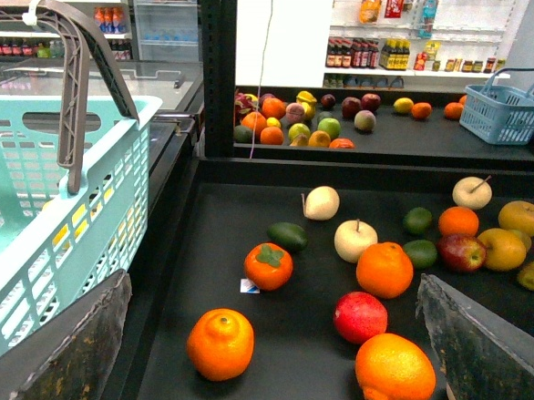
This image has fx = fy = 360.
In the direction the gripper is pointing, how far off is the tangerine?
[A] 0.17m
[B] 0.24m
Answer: B
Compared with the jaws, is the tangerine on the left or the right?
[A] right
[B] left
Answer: B
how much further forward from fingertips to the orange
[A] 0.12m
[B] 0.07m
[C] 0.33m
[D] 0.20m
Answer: D
